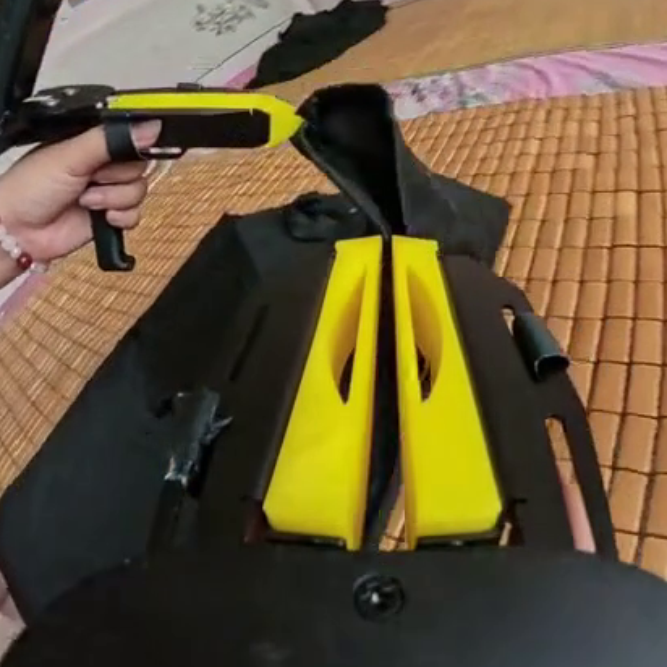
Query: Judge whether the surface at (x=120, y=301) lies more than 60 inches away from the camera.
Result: nope
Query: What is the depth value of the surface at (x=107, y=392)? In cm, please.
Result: ~53.4 centimetres
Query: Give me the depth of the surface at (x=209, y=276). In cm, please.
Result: ~61.6 centimetres
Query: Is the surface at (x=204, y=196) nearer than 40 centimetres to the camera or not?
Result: nope
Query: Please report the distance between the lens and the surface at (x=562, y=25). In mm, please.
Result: ~711 millimetres
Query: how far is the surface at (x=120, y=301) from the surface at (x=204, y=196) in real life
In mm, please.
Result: ~276 millimetres
